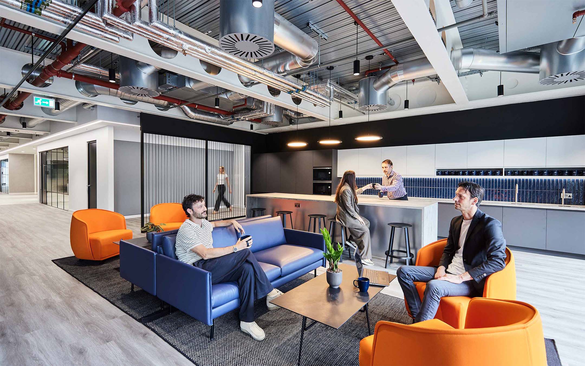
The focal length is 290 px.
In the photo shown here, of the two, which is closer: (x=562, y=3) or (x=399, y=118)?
(x=562, y=3)

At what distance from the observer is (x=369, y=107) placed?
18.1 ft

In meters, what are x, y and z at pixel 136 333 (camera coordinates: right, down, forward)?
(-1.46, 1.41, 2.73)

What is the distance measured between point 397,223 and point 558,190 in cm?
364

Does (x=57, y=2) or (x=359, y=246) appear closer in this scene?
(x=57, y=2)

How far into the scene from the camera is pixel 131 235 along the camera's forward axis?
16.8 feet

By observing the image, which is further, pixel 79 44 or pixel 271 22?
pixel 79 44

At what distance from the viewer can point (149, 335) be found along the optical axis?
2.71 meters

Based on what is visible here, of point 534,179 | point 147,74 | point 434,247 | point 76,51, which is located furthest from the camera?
point 534,179

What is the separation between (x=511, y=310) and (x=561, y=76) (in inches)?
147

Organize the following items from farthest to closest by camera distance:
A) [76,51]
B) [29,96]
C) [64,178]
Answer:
[64,178] > [29,96] > [76,51]

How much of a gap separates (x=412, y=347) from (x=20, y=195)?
24944mm

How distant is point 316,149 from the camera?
9.21 metres

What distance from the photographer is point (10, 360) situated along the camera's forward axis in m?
2.33

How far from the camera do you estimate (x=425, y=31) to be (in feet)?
10.0

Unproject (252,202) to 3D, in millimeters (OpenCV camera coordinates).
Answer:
(-1000, 485, 7297)

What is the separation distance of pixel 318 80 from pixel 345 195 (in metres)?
2.90

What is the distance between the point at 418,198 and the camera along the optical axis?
20.7 ft

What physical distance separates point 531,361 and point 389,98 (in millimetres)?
6600

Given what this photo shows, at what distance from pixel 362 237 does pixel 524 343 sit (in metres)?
3.59

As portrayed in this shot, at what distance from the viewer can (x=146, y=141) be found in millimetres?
9008

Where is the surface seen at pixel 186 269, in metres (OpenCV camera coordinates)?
(-0.97, 0.80, 2.67)

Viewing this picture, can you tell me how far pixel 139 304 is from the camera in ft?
11.0
